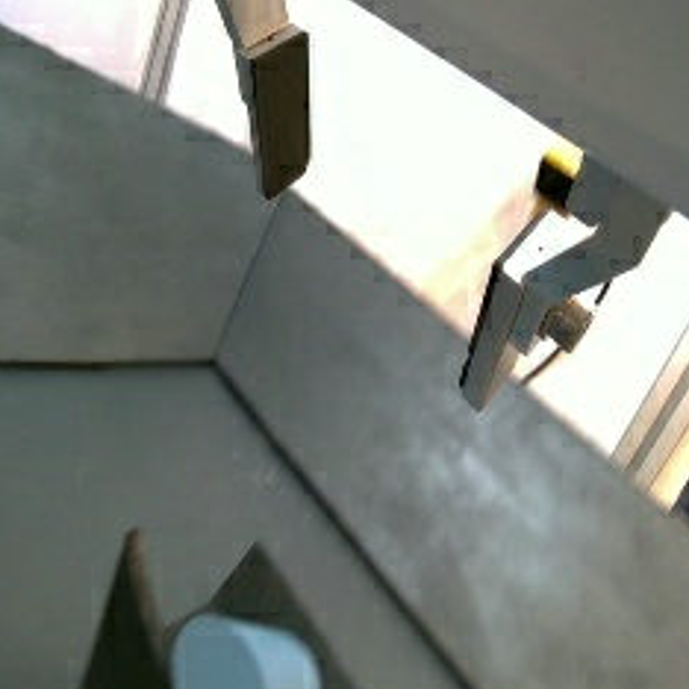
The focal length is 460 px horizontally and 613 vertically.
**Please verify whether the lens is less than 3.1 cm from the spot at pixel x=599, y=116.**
no

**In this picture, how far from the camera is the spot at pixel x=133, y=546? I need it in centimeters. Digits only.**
19.9

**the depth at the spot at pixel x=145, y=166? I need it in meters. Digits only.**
0.455

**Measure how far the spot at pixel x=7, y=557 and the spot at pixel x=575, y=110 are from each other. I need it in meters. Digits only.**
0.303

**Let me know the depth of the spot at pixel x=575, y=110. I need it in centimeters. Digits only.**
6.8

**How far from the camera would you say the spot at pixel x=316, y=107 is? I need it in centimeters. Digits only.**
69.1

